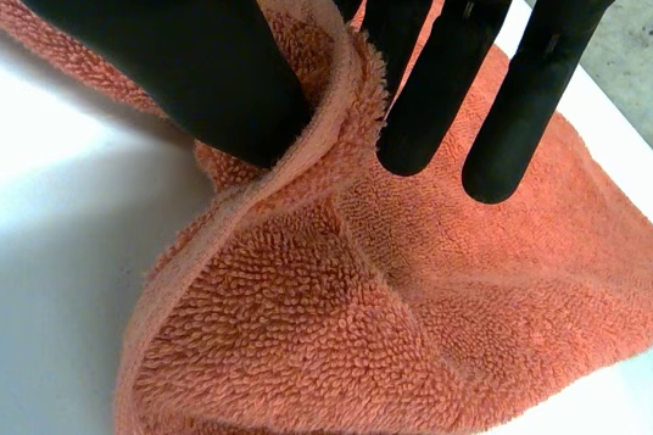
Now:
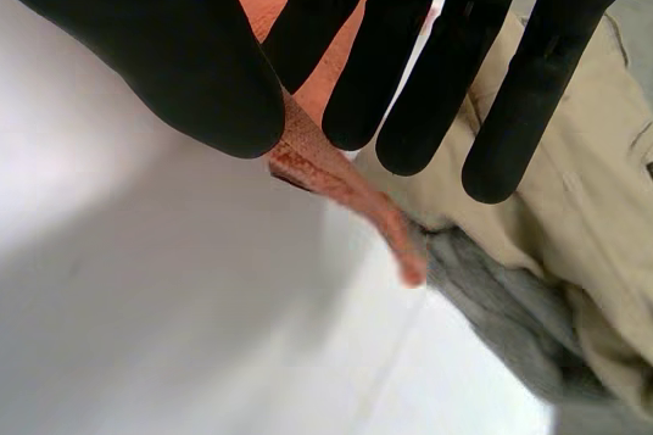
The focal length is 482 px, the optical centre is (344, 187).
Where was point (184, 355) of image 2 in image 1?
out of view
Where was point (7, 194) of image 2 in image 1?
out of view
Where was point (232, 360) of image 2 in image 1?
out of view
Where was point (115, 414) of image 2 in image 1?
out of view
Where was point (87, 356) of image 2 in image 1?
out of view
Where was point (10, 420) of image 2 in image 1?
out of view
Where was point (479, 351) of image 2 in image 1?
out of view
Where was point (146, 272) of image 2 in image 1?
out of view
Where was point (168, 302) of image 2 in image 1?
out of view
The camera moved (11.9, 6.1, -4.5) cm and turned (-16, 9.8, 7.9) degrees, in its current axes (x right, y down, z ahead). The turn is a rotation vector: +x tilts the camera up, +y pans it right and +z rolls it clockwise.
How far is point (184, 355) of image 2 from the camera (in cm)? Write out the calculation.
In image 1: out of view, so can't triangulate
Depth by eye ≈ 19.3 cm
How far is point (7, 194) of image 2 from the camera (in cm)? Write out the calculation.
In image 1: out of view, so can't triangulate
Depth by eye ≈ 17.9 cm
